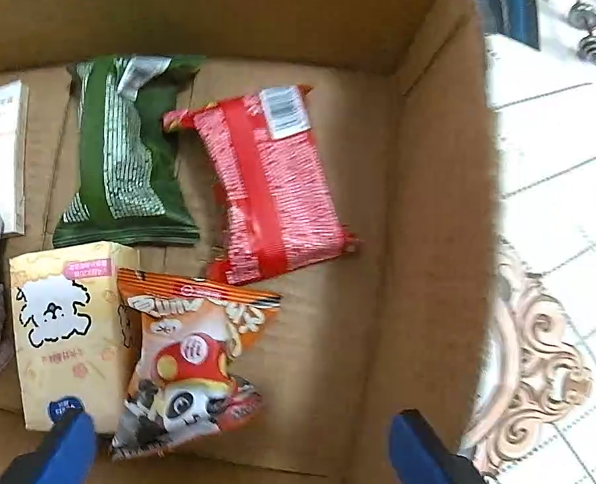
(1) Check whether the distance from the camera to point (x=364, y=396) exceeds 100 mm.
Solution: Yes
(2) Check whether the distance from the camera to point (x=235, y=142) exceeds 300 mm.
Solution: No
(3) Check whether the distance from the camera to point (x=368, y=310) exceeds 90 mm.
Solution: Yes
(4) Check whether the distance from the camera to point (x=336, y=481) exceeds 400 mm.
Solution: No
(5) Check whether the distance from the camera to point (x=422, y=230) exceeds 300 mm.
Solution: No
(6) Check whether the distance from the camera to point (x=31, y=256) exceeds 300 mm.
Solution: No
